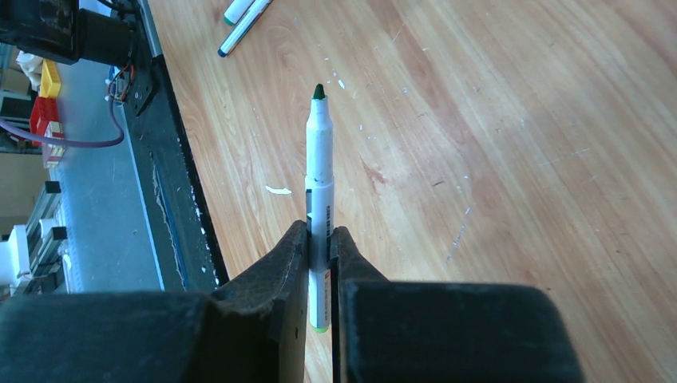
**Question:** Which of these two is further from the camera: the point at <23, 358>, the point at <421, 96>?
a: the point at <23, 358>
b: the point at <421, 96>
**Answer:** b

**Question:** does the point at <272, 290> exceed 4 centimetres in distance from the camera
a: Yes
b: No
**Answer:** a

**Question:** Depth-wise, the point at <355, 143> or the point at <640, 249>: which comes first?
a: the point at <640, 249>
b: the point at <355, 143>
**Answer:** a

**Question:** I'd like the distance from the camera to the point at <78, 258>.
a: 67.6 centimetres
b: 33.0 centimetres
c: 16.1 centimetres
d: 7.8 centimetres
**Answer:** a

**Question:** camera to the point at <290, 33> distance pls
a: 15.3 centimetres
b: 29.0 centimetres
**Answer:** b

